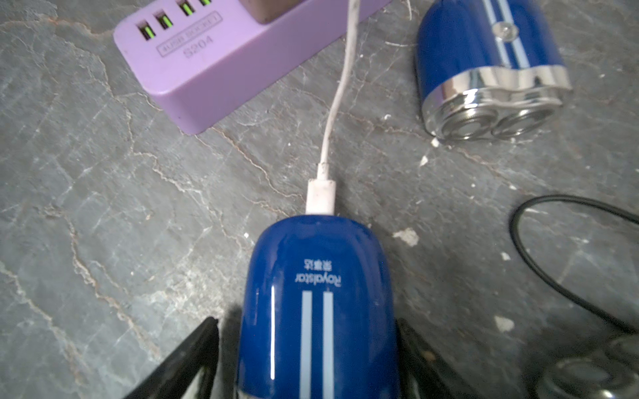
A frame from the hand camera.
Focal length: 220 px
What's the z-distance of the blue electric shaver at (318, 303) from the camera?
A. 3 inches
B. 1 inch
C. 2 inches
A

